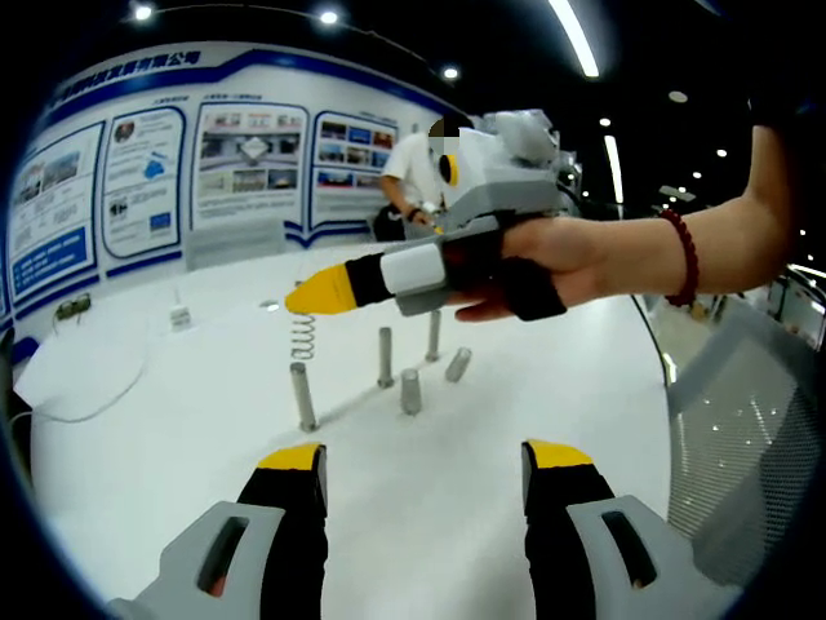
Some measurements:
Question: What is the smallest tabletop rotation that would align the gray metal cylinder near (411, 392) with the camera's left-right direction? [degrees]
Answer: ~88 deg

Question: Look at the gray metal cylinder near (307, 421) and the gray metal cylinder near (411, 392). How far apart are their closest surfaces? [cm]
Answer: ~7.3 centimetres

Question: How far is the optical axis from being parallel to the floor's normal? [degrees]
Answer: ~70 deg

